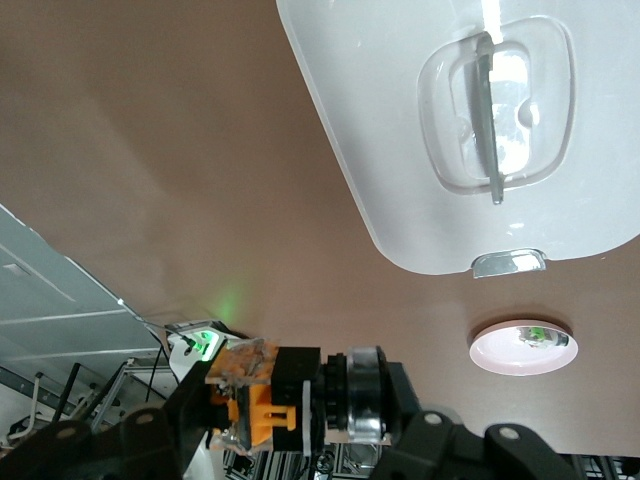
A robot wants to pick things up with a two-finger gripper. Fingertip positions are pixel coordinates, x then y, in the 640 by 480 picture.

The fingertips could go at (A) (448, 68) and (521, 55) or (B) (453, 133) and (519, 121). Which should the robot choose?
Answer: B

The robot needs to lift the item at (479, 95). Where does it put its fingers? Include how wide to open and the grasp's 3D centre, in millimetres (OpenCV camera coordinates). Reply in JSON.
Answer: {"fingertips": [[462, 135], [510, 124]], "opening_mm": 32, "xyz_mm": [114, -80, 269]}

